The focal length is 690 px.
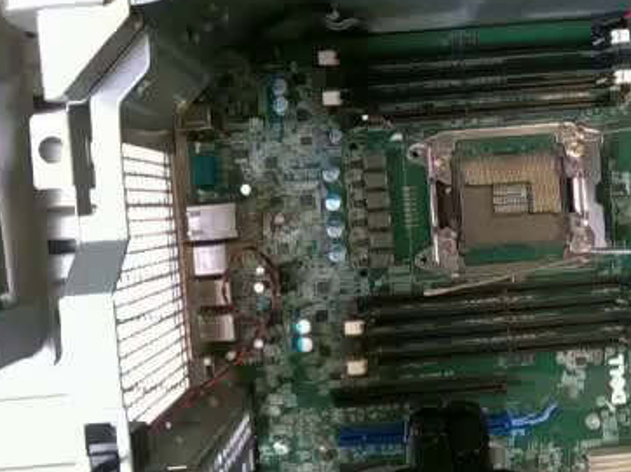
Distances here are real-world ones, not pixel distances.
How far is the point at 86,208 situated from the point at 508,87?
0.713ft

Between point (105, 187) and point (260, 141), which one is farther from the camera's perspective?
point (260, 141)

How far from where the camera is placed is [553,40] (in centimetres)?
34.2

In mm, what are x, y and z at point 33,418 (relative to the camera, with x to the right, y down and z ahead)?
(-155, 102, 402)

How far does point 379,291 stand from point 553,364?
0.100 meters

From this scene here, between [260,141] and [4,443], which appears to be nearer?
[260,141]

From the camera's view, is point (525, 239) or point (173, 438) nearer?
point (173, 438)

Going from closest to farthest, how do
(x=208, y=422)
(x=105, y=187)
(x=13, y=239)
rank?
1. (x=105, y=187)
2. (x=208, y=422)
3. (x=13, y=239)

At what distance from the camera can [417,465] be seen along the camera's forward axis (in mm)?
116

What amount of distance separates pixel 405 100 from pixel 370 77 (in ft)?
0.070

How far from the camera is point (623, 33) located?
0.323 m

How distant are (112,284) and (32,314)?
0.622ft

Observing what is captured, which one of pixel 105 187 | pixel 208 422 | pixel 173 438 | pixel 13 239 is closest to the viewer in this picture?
pixel 105 187

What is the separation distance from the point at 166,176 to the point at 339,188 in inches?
3.47

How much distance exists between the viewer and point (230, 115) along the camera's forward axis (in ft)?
1.202

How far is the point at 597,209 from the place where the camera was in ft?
1.096

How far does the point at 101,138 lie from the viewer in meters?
0.234

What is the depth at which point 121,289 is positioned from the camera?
0.787 ft

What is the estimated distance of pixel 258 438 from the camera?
1.220 feet

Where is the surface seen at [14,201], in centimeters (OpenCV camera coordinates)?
(-16.1, -1.9, 38.9)

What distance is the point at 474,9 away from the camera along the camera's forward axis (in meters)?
0.323

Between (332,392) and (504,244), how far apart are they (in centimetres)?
11.9

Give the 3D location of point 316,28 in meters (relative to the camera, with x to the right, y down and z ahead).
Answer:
(0.001, -0.104, 0.343)
